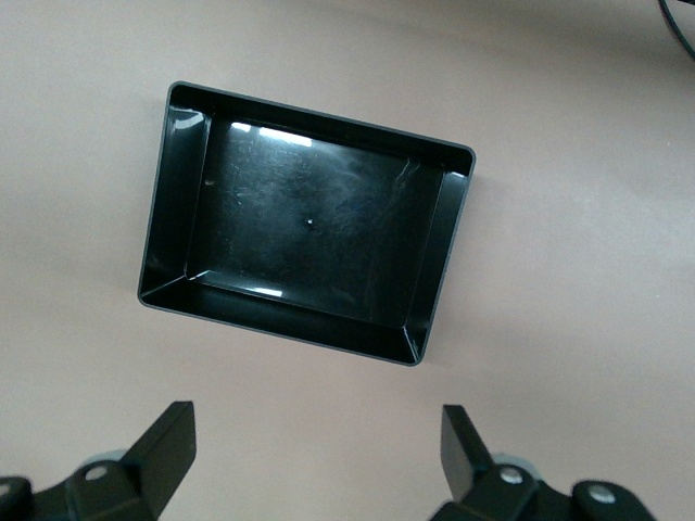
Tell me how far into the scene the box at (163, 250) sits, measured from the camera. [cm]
48.8 cm

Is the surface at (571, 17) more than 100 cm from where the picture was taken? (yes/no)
No

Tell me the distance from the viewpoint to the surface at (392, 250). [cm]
54.4 cm

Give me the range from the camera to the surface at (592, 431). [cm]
57.2 cm

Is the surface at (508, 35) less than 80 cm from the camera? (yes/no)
Yes

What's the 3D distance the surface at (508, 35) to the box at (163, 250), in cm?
48.6 cm

